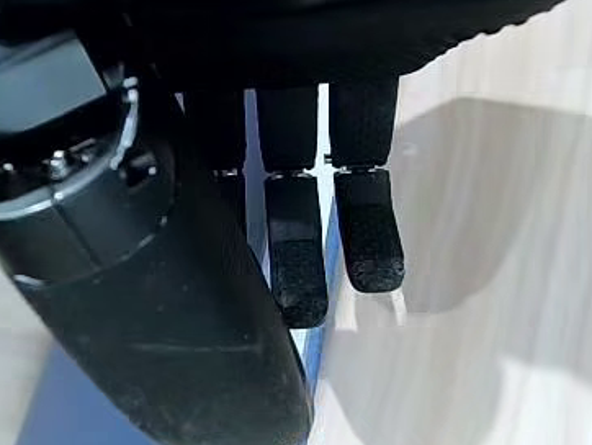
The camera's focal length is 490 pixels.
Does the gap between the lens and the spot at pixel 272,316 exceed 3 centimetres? Yes
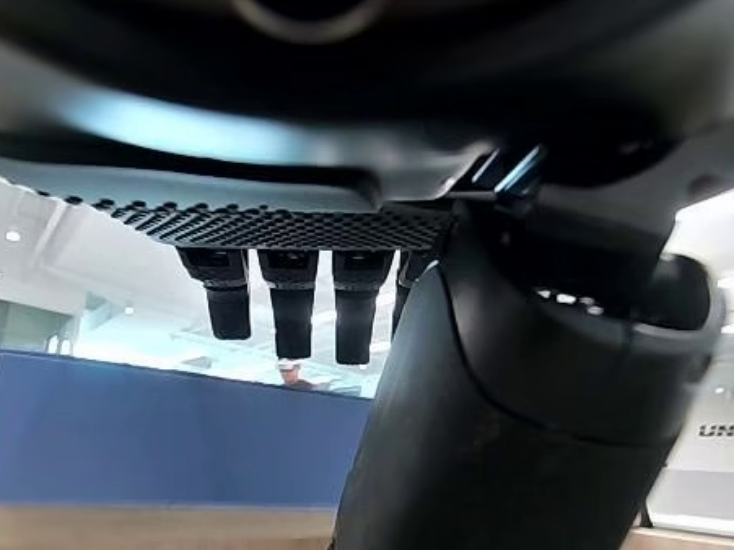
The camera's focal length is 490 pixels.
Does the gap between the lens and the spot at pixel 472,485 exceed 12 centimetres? No
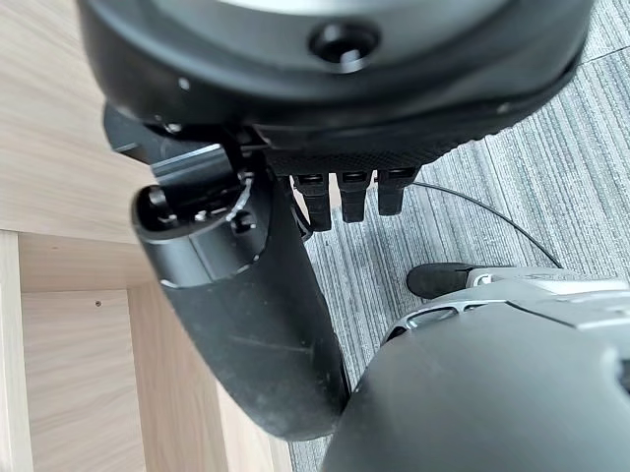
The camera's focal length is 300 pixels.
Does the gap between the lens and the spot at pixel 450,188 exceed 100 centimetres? No
